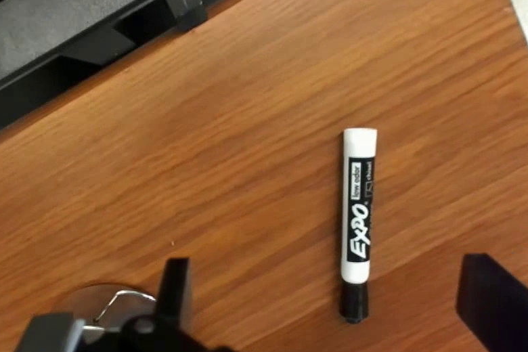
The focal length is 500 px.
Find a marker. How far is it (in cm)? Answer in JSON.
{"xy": [359, 137], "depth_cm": 29.0}
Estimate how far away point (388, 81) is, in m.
0.294
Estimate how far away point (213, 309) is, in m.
0.326
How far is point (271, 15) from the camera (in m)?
0.283
